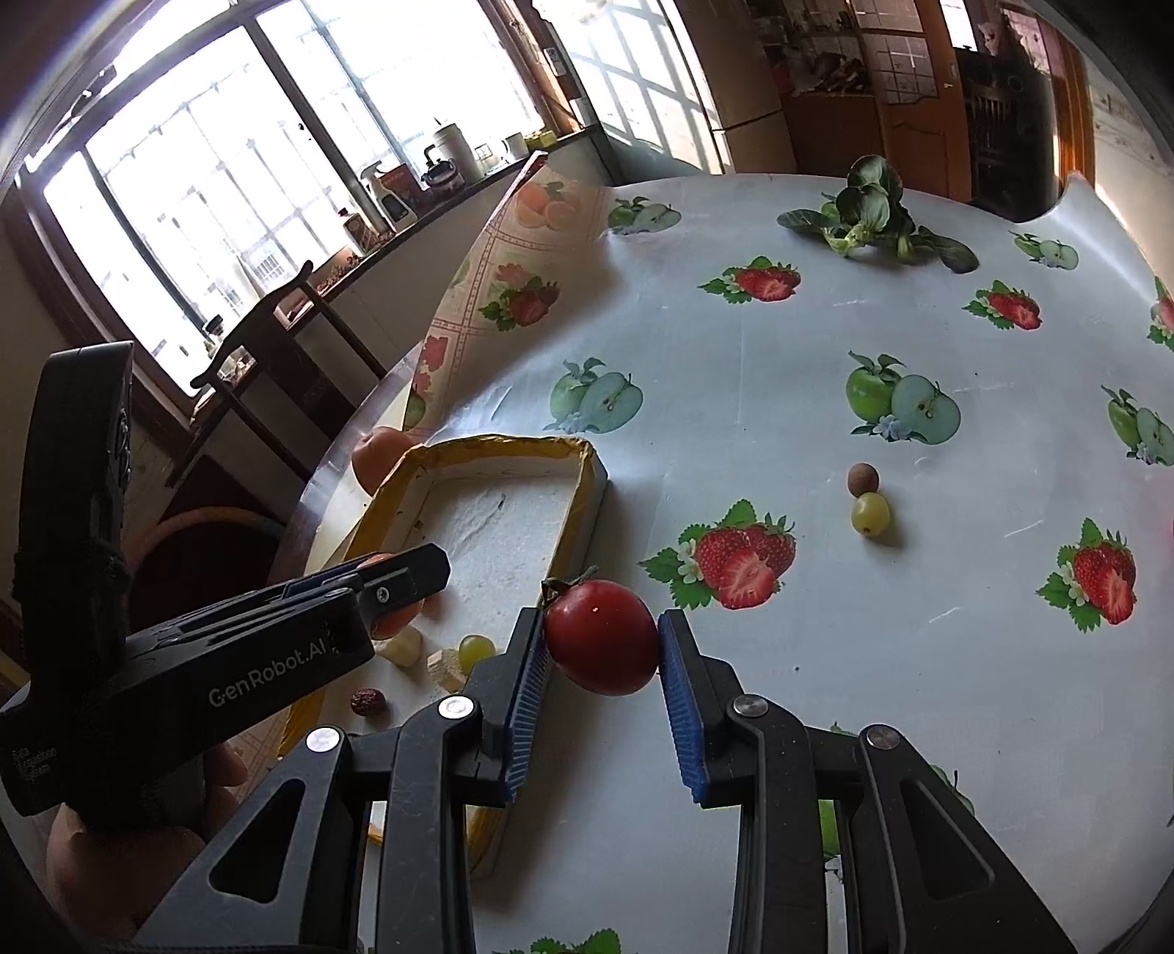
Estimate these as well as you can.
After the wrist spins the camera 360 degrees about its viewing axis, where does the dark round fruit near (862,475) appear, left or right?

right

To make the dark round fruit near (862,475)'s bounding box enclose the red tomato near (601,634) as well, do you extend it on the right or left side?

left

